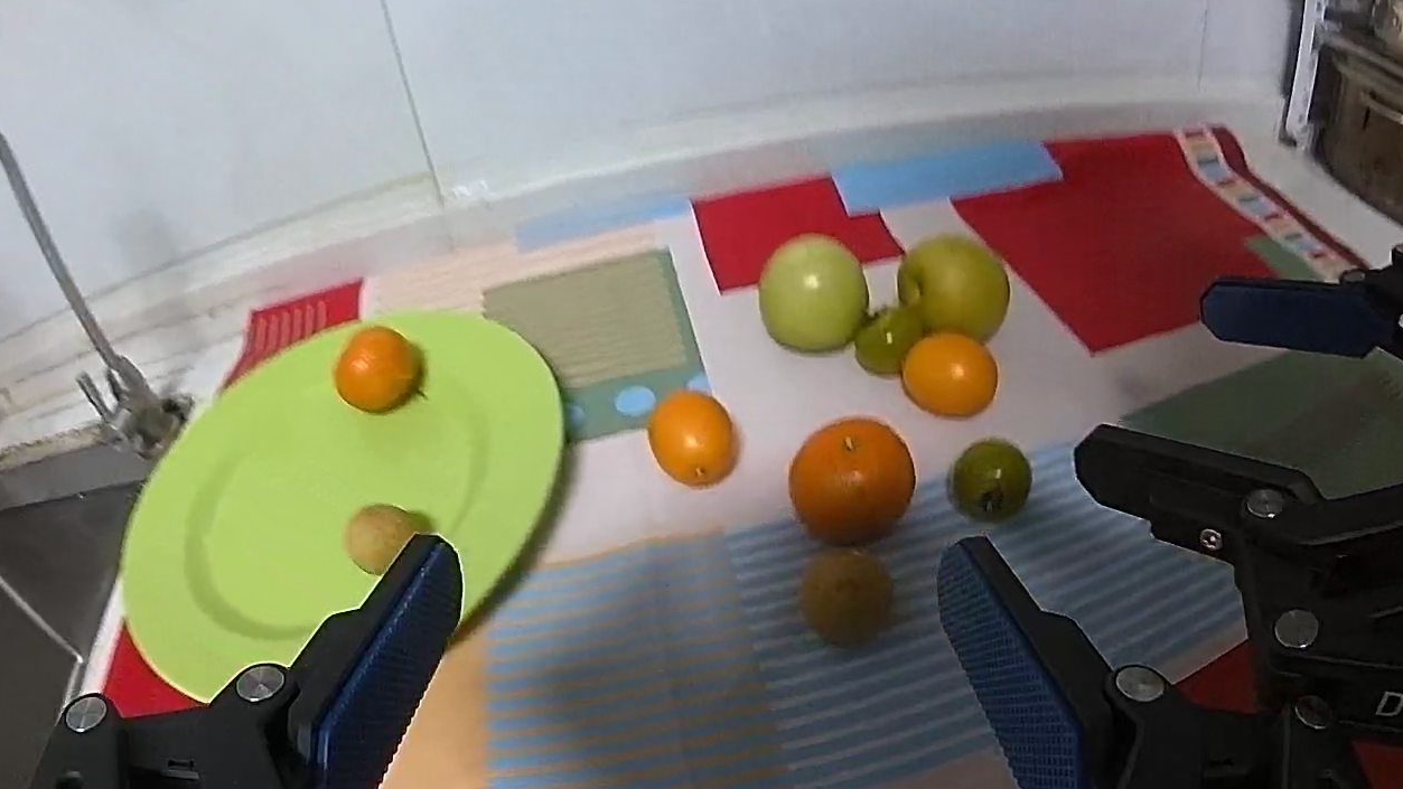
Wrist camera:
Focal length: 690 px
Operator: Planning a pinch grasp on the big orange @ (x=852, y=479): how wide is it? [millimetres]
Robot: 41 millimetres
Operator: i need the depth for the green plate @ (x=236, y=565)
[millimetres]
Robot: 234 millimetres
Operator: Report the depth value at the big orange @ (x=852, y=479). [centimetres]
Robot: 21 centimetres
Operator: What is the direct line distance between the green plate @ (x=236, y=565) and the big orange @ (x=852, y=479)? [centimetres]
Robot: 25 centimetres
